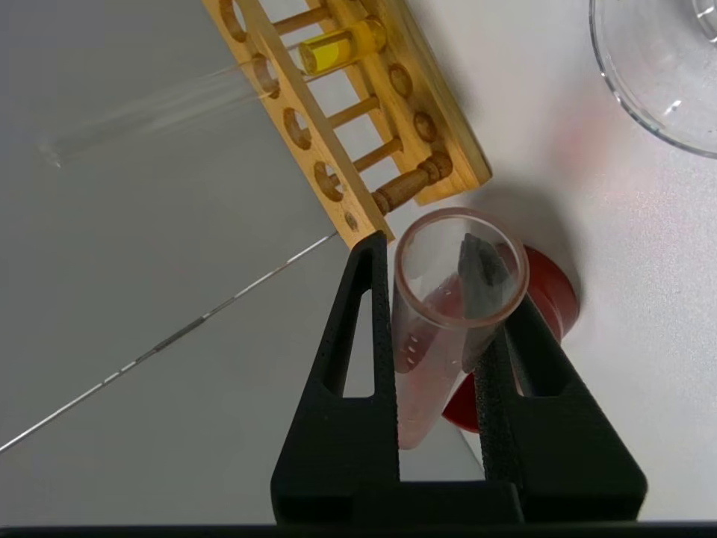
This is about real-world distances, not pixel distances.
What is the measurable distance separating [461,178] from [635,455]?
22.7 centimetres

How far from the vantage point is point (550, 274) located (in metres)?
0.272

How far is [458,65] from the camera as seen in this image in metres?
0.254

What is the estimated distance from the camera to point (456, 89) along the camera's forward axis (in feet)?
0.867

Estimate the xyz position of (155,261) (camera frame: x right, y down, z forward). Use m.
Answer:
(-0.166, -0.006, 0.406)

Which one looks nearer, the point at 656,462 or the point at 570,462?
the point at 570,462

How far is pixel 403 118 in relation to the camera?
0.290 meters

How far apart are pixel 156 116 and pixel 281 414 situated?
0.920ft

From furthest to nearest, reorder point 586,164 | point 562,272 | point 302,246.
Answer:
point 302,246 → point 562,272 → point 586,164

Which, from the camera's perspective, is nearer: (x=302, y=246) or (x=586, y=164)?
(x=586, y=164)

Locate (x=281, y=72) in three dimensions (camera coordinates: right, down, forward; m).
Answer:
(-0.035, -0.091, 0.225)

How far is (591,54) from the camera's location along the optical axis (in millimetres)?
195

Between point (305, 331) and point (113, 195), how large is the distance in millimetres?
198

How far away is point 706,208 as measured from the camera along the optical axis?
19.2cm

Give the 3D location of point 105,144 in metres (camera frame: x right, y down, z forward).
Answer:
(-0.201, -0.099, 0.393)

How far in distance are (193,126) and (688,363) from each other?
1.319 ft

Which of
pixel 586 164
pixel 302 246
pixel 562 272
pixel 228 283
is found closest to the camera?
pixel 586 164

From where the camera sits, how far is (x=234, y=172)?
436mm

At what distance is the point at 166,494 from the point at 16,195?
26.0 centimetres

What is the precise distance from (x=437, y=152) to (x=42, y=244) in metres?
0.302

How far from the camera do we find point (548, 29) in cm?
20.5

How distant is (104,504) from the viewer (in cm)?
38.5

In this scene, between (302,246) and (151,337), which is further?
(302,246)
